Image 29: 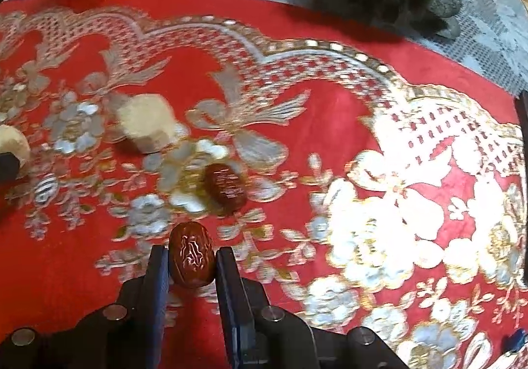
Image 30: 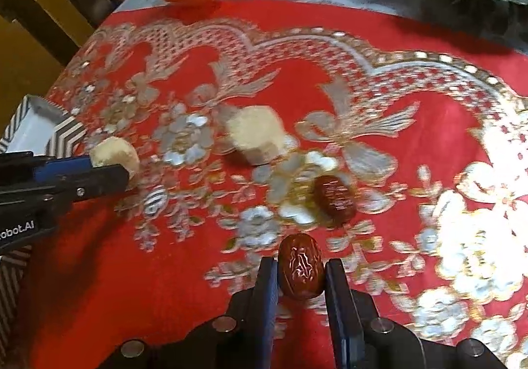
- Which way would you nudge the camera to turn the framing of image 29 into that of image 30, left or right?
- left
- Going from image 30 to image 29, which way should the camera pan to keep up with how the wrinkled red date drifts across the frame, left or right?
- left
